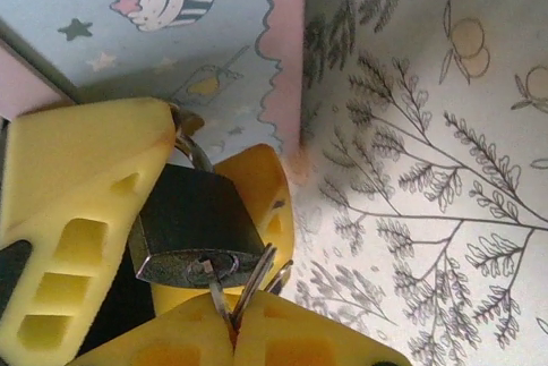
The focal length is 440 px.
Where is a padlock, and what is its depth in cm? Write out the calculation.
Pixel: (196, 227)
Endpoints: (136, 220), (261, 239)
Apparent span = sqrt((261 - 136)^2 + (239 - 220)^2) = 126 px
Physical span ≈ 3.0 cm
Distance = focal length * physical span / apparent span = 440 * 3.0 / 126 = 10.5 cm
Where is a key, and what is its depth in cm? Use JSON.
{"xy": [215, 269], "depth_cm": 9.9}
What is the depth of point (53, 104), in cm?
10.5
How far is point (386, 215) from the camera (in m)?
0.147
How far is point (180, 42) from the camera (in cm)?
10.2
